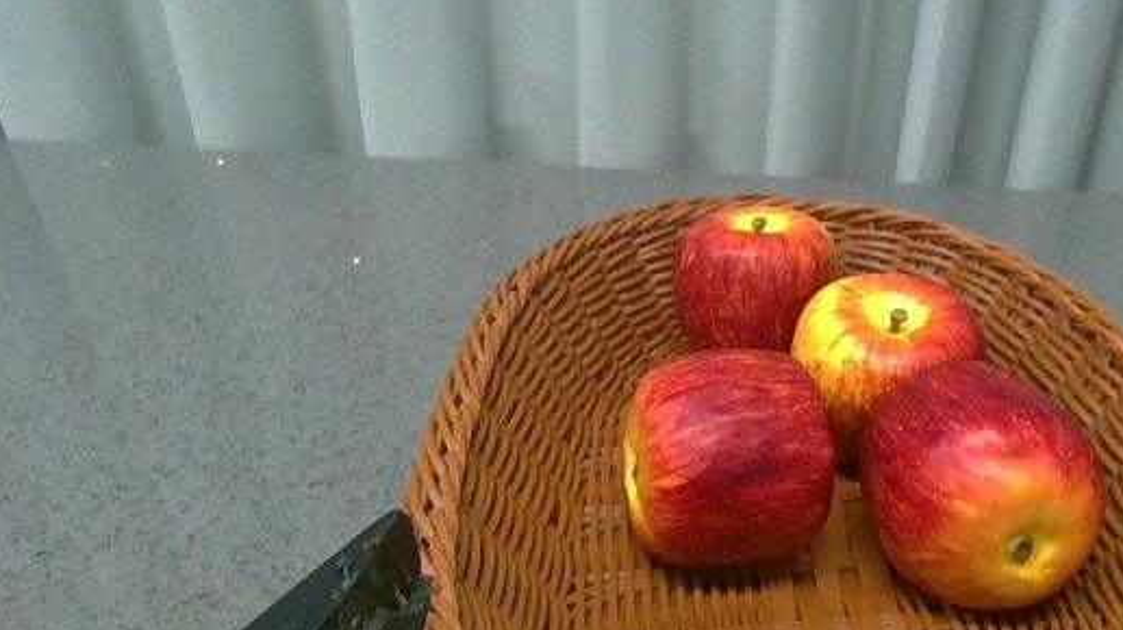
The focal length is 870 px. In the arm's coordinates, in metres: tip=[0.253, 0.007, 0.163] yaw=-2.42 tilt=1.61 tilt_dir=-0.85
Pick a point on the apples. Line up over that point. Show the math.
Apples: pixel (733, 455)
Spot straight below the gripper: below the image
Gap right in the image ≈ 0.007 m
Gap up in the image ≈ 0.126 m
Image right, in the arm's axes = (cos(yaw), sin(yaw)) = (cos(-2.42), sin(-2.42)) = (-0.751, -0.661)
Image up, in the arm's axes = (-sin(yaw), cos(yaw)) = (0.661, -0.751)
Move = gap right × image right + gap up × image up = 0.007 × (-0.751, -0.661) + 0.126 × (0.661, -0.751) = (0.078, -0.099) m
New position = tip + move = (0.253, 0.007) + (0.078, -0.099) = (0.331, -0.092) m
Length of the move = √(0.078² + (-0.099)²) = 0.126 m
Lined up to begin with (within 0.02 m)? 0.126 ≥ 0.02, so no
